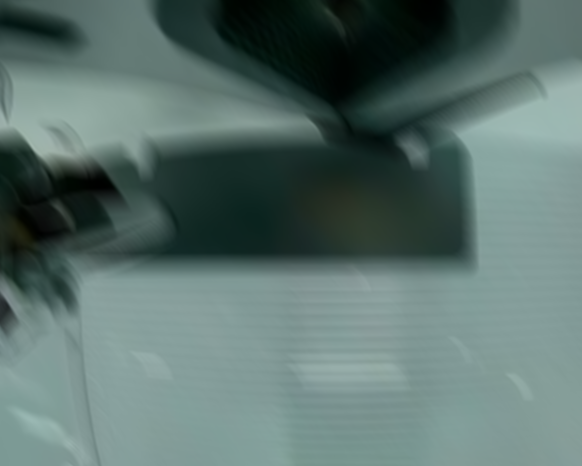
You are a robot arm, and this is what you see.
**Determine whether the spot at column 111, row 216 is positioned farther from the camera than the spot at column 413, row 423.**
No

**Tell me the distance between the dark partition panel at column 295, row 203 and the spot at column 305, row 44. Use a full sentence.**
The direct distance between the dark partition panel at column 295, row 203 and the spot at column 305, row 44 works out to 17.3 in.

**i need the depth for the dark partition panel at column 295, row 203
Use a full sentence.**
The z-distance from the camera to the dark partition panel at column 295, row 203 is 20.8 in.

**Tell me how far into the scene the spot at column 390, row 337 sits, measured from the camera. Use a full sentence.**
The z-distance from the camera to the spot at column 390, row 337 is 19.7 in.

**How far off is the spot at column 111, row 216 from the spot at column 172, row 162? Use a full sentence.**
Measured point to point, the spot at column 172, row 162 and the spot at column 111, row 216 are 16.2 in apart.

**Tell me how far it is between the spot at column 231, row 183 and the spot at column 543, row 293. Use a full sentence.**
The vector from the spot at column 231, row 183 to the spot at column 543, row 293 has a length of 25.5 in.

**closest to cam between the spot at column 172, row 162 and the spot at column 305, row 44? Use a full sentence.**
Of the spot at column 172, row 162 and the spot at column 305, row 44, the shallower in depth is the spot at column 305, row 44.

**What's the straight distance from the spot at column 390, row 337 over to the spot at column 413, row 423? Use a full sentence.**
The actual distance between the spot at column 390, row 337 and the spot at column 413, row 423 is close to 7.3 in.

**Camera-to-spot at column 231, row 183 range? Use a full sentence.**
From the look of it, the spot at column 231, row 183 is 22.0 in from the camera.

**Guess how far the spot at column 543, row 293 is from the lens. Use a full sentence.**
The z-distance from the camera to the spot at column 543, row 293 is 17.5 in.

